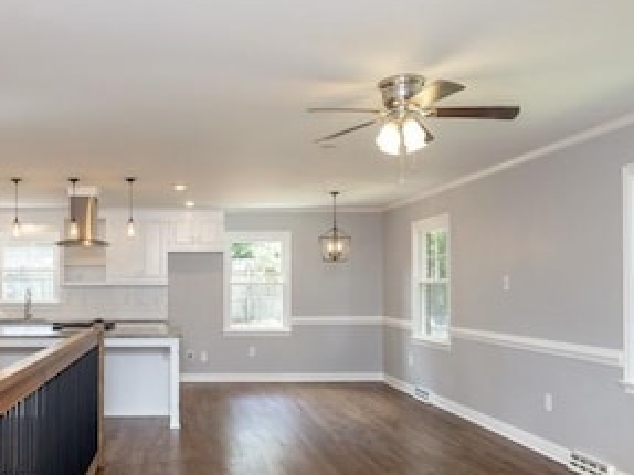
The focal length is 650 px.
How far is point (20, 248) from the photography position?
26.6ft

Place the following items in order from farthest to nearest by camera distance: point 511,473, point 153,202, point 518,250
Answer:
point 153,202
point 518,250
point 511,473

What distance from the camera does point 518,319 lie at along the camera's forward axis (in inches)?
241

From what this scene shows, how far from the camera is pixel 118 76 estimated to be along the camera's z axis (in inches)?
129

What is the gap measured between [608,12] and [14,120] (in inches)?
129

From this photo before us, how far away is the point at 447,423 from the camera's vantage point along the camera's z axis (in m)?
6.71

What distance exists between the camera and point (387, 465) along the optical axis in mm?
5074

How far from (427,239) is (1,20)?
20.9 feet

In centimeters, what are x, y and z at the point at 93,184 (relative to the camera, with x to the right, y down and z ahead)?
(-232, -55, 646)

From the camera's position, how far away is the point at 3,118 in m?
3.94

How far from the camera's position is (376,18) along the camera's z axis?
2814 mm

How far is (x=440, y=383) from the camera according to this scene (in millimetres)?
7602

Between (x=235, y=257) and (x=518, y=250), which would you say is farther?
(x=235, y=257)

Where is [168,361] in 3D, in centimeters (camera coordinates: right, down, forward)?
(-152, 126, 637)

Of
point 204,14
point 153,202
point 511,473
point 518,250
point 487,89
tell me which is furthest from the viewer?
point 153,202

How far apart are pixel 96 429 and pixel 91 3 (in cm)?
326

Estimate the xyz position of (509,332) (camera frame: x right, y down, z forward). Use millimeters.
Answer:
(1664, 878, 6239)

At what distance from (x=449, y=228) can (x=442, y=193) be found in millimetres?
445

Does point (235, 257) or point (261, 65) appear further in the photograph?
point (235, 257)

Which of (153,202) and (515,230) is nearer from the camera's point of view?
(515,230)

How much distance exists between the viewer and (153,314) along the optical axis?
8664 millimetres

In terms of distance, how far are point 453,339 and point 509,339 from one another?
1138 mm

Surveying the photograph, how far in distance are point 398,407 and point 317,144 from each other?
3.65m
